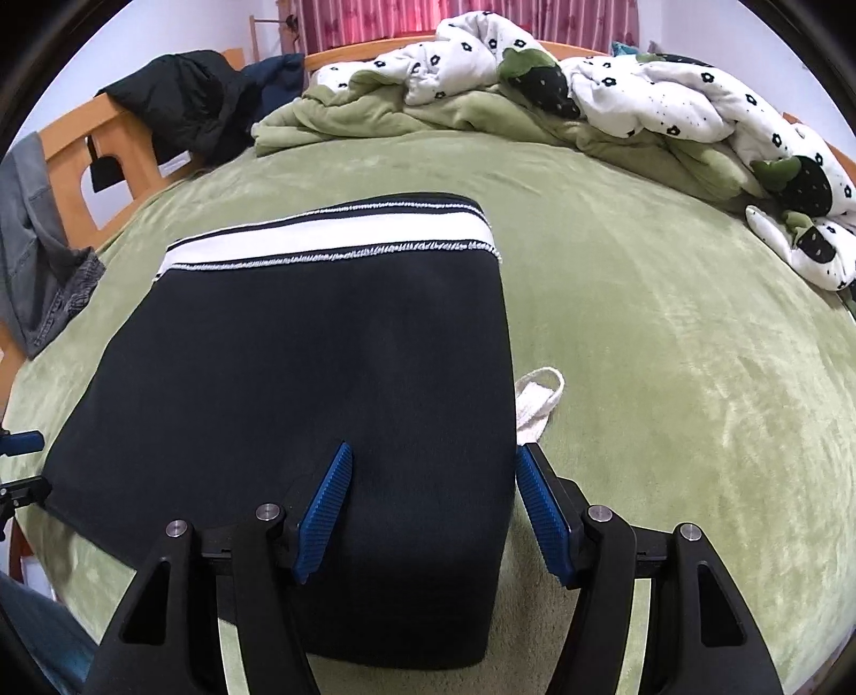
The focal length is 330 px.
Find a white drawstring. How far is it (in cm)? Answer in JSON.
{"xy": [541, 396], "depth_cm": 15.1}
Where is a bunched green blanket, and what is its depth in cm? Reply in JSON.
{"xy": [375, 118], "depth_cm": 54.0}
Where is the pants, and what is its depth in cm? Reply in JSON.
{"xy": [321, 348], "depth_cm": 14.5}
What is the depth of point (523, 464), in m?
0.110
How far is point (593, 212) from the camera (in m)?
0.321
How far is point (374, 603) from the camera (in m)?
0.089
